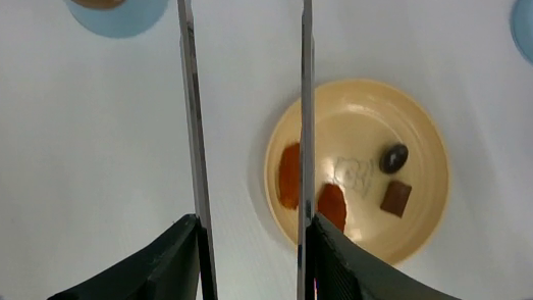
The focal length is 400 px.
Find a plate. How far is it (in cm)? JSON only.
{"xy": [364, 115], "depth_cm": 42.9}
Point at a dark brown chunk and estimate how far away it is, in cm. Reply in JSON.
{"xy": [398, 192], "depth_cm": 41.4}
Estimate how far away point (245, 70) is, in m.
0.423
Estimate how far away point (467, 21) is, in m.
0.460
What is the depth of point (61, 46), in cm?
40.0
